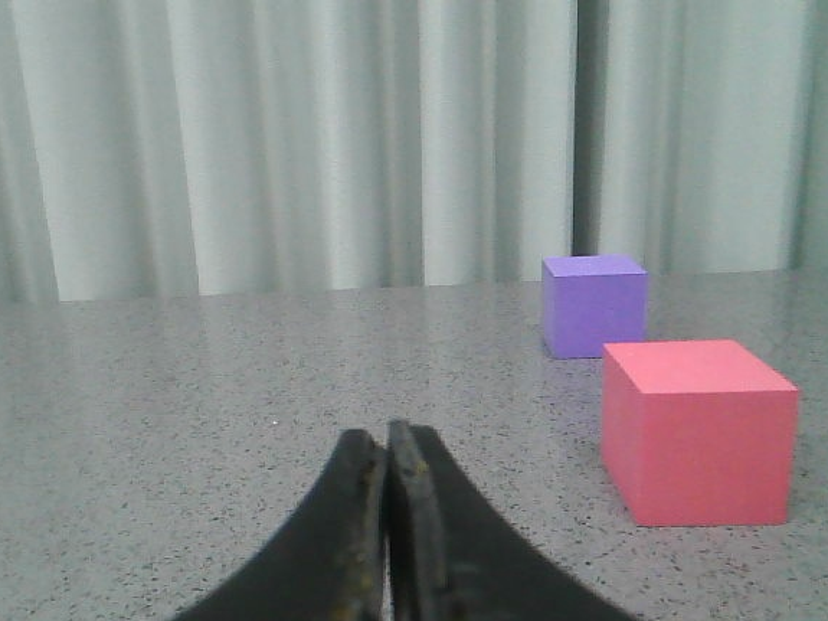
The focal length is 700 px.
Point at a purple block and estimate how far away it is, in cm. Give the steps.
Location: (595, 303)
Opposite edges: (543, 306), (647, 306)
Apparent size = 647 − 543 = 104 px
Real size ≈ 6.8 cm
Depth = focal length × real size / apparent size = 700 × 6.8 / 104 = 45.8 cm
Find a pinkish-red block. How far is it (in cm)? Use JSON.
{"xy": [700, 430], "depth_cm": 28.4}
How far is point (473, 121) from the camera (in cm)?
68.4
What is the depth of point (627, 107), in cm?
66.7
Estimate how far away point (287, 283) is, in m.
0.752
